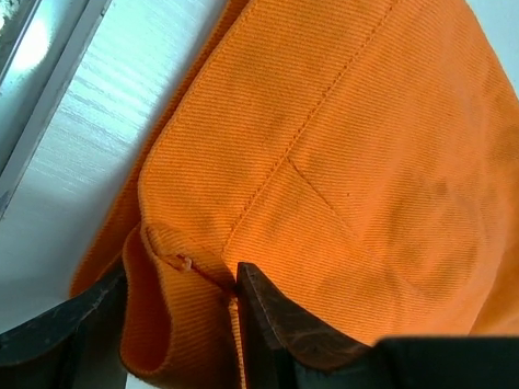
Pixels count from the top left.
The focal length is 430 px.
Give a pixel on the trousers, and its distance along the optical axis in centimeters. (373,144), 19 centimetres
